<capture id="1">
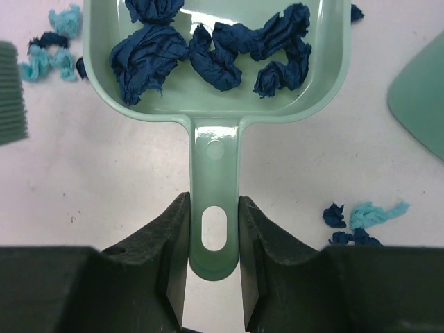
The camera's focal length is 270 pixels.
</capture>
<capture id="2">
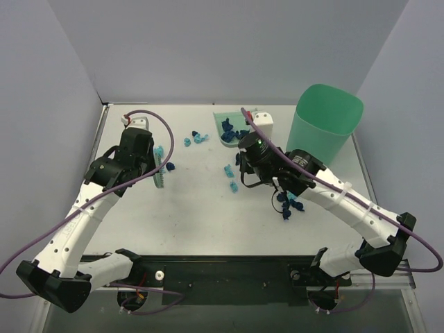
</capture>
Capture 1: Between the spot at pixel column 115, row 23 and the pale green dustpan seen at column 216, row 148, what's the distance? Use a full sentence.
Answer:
The distance from the spot at pixel column 115, row 23 to the pale green dustpan seen at column 216, row 148 is 0.098 metres.
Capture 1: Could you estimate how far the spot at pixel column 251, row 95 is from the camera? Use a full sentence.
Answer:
Along the camera's viewing axis, the spot at pixel column 251, row 95 is 0.168 metres out.
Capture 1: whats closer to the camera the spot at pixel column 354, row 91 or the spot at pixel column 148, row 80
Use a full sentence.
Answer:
Measured from the camera, the closer of the spot at pixel column 354, row 91 and the spot at pixel column 148, row 80 is the spot at pixel column 148, row 80.
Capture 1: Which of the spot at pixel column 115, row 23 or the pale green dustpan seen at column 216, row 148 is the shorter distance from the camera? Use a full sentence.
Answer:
Of the two, the spot at pixel column 115, row 23 and the pale green dustpan seen at column 216, row 148, the one nearest the camera is the pale green dustpan seen at column 216, row 148.
